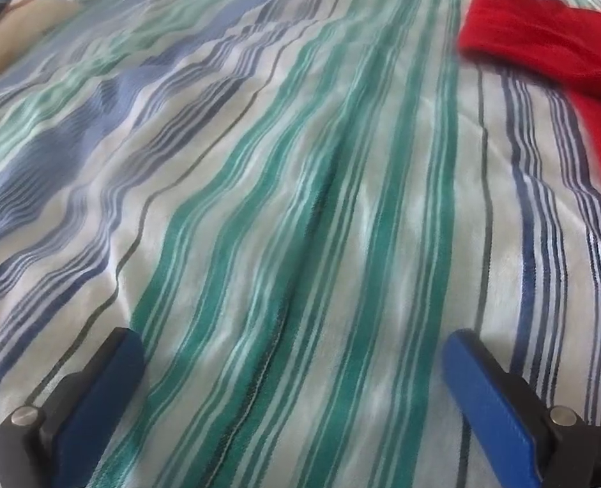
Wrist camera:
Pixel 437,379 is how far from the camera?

9.6 centimetres

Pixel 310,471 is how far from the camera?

8.4 centimetres

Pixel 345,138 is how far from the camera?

16.4 centimetres

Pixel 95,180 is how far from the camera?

16.1 centimetres

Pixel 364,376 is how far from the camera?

9.9 centimetres

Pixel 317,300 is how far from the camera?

11.5 centimetres

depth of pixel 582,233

12.1 centimetres

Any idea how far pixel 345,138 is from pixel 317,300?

8.0 centimetres

